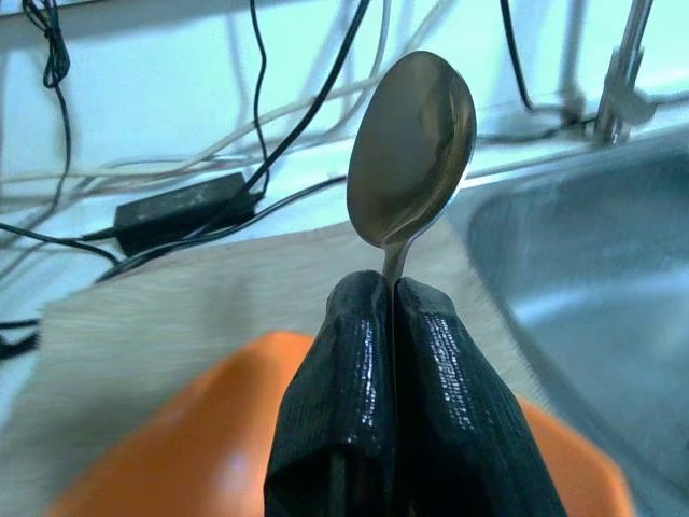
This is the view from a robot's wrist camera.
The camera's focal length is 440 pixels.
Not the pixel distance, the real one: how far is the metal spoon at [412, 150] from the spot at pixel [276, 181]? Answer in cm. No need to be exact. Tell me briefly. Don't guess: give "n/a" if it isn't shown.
About 36 cm, straight-line.
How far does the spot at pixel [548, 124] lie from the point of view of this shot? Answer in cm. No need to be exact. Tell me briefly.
Approximately 50 cm.
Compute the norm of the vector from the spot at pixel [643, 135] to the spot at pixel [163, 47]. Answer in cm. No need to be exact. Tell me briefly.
I'd say 50 cm.
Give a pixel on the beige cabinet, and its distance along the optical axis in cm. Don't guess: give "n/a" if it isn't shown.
n/a
